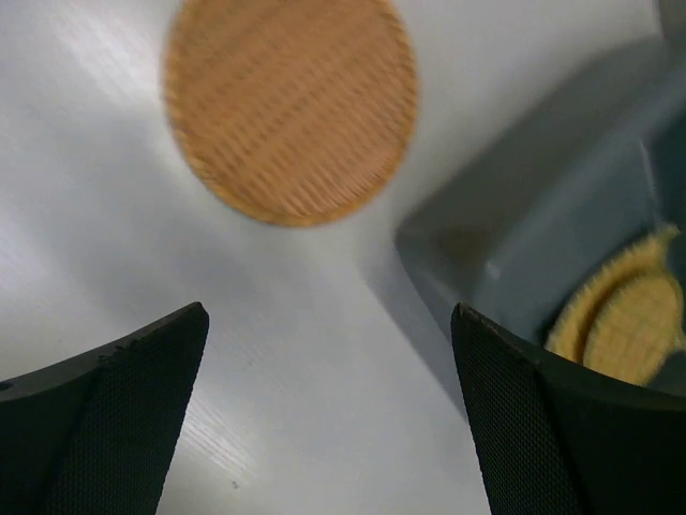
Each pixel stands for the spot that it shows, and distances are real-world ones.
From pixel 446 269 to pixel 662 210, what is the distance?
1.295 ft

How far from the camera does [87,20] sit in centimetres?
23.9

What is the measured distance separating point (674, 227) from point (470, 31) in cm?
36.7

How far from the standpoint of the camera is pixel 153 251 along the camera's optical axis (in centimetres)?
29.0

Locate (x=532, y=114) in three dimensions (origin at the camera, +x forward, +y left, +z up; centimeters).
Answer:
(38.2, -17.3, 13.5)

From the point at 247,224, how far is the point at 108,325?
4.67 inches

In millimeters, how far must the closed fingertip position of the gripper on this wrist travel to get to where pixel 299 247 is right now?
190

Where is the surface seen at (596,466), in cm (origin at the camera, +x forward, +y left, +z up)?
(6.3, -3.8, -3.1)

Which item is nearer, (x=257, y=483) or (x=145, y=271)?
(x=145, y=271)

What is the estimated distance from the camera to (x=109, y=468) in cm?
8.8

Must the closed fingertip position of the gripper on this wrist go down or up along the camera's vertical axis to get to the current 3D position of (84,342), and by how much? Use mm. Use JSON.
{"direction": "down", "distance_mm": 39}

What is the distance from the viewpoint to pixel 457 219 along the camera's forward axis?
303 mm

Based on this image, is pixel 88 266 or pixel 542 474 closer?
pixel 542 474

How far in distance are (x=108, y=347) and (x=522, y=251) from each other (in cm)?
20.1

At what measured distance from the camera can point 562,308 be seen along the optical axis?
0.489 meters

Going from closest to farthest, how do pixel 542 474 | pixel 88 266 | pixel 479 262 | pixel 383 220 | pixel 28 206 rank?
pixel 542 474 < pixel 479 262 < pixel 28 206 < pixel 88 266 < pixel 383 220

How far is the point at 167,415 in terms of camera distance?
116 millimetres

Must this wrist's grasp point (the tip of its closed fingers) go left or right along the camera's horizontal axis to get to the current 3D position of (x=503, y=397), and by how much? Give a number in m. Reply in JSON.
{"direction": "right", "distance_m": 0.044}

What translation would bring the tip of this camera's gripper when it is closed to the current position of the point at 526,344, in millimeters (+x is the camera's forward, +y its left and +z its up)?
(-45, -52, -4)

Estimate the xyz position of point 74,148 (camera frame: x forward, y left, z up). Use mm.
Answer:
(253, 163, 69)

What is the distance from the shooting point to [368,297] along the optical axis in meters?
0.378

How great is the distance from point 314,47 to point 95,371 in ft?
0.860

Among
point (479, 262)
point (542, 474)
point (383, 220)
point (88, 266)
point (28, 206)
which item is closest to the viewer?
point (542, 474)

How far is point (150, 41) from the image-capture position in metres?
0.254

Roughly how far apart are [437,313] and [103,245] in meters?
0.267

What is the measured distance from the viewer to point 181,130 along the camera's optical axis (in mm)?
263
